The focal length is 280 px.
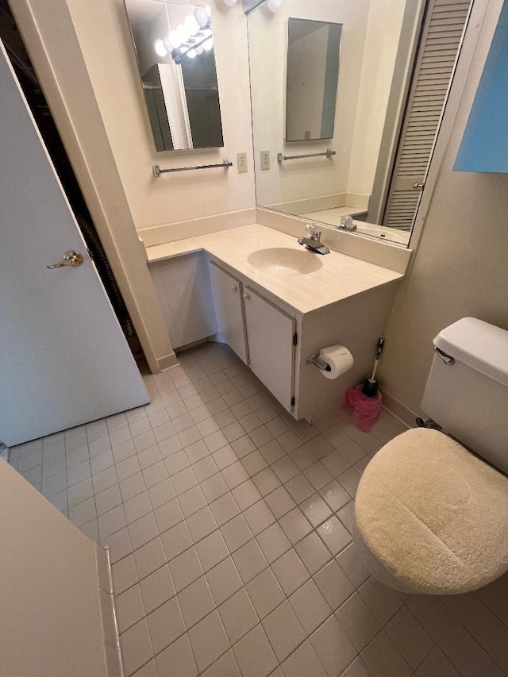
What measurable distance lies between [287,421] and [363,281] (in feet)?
2.72

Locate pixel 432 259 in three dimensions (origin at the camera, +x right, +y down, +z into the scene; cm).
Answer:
(70, -31, 108)

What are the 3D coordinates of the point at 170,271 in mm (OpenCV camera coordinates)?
(-495, -394, 1637)

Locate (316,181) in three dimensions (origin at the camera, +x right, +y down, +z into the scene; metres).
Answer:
(0.40, -1.00, 1.75)

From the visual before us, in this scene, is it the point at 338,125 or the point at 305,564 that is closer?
the point at 305,564

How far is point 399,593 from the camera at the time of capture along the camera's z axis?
960 mm

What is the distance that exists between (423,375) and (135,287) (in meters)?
1.55

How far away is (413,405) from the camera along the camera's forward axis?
140 cm

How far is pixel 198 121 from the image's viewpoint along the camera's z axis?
1.51m

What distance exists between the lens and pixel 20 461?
1.42 meters

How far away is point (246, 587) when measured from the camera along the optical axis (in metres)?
0.98

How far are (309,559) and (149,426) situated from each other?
3.29 feet

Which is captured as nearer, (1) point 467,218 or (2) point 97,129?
(1) point 467,218

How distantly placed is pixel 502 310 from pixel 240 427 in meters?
1.23

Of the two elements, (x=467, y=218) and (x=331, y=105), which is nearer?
(x=467, y=218)

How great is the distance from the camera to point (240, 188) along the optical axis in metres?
1.83

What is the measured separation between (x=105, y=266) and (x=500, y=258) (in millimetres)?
1723

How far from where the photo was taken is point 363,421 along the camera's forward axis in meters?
1.46

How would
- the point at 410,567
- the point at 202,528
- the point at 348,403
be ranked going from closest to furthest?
the point at 410,567 < the point at 202,528 < the point at 348,403

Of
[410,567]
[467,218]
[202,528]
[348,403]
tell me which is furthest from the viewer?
[348,403]

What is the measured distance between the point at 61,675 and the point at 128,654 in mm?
333

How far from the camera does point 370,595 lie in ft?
3.12

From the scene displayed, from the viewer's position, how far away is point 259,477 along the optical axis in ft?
4.23
